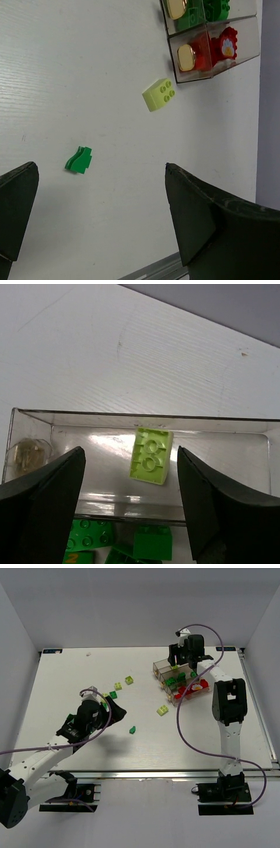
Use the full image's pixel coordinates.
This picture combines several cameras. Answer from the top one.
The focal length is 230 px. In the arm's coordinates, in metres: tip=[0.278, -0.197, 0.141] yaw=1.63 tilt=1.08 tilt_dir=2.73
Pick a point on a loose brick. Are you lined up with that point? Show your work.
Loose brick: at (159, 95)
Going straight down, the gripper lands at: (27, 159)
Error right in the picture ≈ 0.188 m
Error up in the picture ≈ 0.091 m
Picture right, in the arm's axes = (cos(yaw), sin(yaw)) = (cos(1.63), sin(1.63)) = (-0.059, 0.998)
Picture up, in the arm's axes = (-sin(yaw), cos(yaw)) = (-0.998, -0.059)
Move = error right × picture right + error up × picture up = 0.188 × (-0.059, 0.998) + 0.091 × (-0.998, -0.059) = (-0.102, 0.182) m
New position = tip + move = (0.278, -0.197) + (-0.102, 0.182) = (0.176, -0.015) m
Distance to move = √((-0.102)² + 0.182²) = 0.209 m
Lined up (within 0.02 m)? 0.209 ≥ 0.02, so no
